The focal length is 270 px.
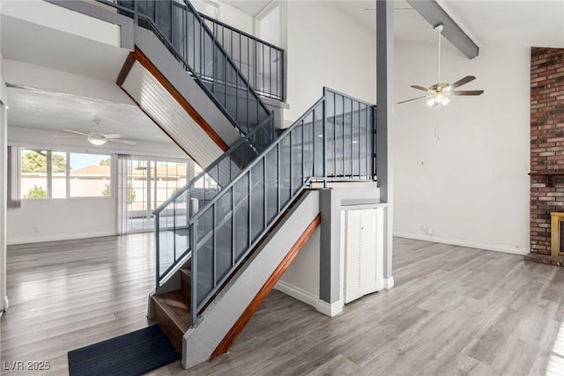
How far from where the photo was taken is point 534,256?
508cm

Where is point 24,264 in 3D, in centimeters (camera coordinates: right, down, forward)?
(-455, 135, 483)

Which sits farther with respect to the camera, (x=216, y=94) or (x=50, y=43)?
(x=216, y=94)

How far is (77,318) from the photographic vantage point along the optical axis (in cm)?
293

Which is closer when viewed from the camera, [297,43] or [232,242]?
[232,242]

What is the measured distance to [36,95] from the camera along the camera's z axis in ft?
12.9

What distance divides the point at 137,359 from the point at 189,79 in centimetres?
287

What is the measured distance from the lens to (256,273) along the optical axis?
2.50m

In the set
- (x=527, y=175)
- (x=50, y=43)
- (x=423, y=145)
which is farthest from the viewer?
(x=423, y=145)

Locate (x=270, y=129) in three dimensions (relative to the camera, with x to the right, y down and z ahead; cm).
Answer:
(-18, -89, 418)

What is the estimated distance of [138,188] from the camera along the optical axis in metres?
8.20

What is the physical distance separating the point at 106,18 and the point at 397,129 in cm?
679

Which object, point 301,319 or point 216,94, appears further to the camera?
point 216,94

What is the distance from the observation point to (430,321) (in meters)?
2.81

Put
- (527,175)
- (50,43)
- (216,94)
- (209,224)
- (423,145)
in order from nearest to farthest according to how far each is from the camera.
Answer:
1. (209,224)
2. (50,43)
3. (216,94)
4. (527,175)
5. (423,145)

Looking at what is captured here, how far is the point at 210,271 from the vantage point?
2289mm

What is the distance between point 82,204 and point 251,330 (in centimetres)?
694

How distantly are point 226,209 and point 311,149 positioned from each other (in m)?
1.23

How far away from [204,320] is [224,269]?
1.37ft

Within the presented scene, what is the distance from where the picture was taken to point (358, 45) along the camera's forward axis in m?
7.25

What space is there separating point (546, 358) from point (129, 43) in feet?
15.5

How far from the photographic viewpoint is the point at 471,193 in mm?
6145

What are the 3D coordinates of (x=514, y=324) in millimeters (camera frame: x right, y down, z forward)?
(2333, 1372, 2752)
